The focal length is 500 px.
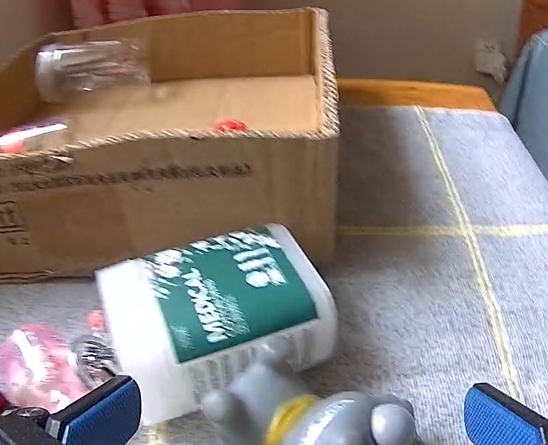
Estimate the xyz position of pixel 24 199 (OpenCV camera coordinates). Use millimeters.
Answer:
(-119, -13, 221)

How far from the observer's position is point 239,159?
8.19 inches

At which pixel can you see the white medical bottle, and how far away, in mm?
[220, 311], 177 mm

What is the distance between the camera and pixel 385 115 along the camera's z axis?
1.271 ft

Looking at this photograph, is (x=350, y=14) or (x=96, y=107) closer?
(x=96, y=107)

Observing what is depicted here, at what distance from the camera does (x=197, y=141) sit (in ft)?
0.67

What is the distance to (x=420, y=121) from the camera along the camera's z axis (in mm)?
378

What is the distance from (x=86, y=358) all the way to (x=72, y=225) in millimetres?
74

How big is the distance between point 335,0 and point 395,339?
1.22m

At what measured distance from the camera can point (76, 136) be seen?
0.35 metres

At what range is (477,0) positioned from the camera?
118.5cm

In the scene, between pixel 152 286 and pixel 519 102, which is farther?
pixel 519 102

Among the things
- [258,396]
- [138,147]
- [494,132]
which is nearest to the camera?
[258,396]

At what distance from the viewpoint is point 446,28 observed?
1.25 metres

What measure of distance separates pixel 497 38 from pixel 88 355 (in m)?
1.38

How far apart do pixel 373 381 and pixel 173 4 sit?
72.2 cm

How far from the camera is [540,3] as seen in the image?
0.99 metres

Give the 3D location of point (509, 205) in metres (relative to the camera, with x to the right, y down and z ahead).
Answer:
(0.146, -0.013, 0.289)
